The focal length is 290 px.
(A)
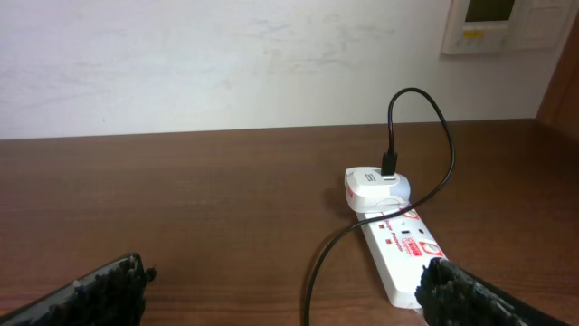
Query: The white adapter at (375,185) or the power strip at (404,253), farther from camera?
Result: the white adapter
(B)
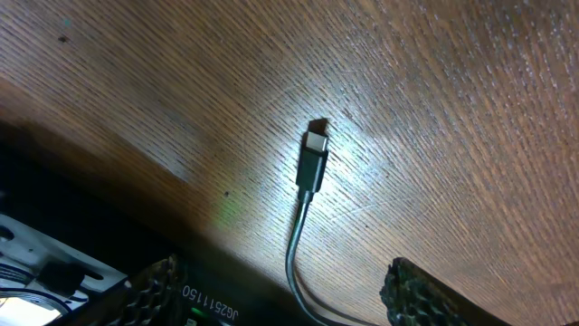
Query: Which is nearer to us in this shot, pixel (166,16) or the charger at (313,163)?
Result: pixel (166,16)
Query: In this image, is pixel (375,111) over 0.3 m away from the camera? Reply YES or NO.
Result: NO
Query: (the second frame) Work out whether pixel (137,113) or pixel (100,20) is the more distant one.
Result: pixel (137,113)
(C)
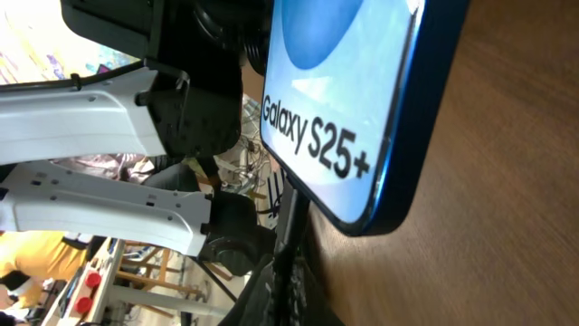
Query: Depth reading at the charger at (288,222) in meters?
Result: around 0.08 m
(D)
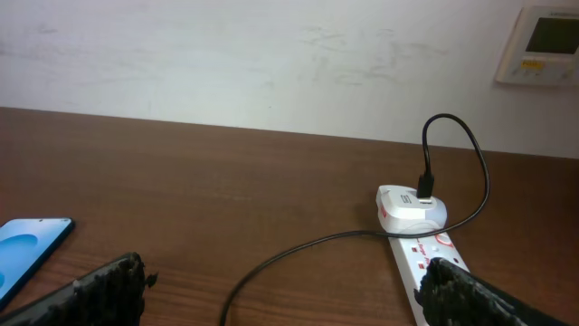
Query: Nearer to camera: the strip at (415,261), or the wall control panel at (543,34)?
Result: the strip
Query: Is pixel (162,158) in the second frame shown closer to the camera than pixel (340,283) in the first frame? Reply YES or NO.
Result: YES
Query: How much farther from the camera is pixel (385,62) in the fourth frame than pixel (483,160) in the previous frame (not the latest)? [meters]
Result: 0.23 m
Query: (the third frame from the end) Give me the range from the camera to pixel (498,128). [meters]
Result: around 0.11 m
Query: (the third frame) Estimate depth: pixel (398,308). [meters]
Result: around 0.30 m
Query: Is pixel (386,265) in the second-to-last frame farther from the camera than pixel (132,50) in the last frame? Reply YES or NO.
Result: NO
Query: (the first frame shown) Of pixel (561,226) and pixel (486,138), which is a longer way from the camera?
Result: pixel (486,138)
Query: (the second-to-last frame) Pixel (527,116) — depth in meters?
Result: around 0.29 m
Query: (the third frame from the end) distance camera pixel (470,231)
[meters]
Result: around 0.14 m
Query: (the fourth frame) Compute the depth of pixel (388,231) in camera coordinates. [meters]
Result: around 0.34 m
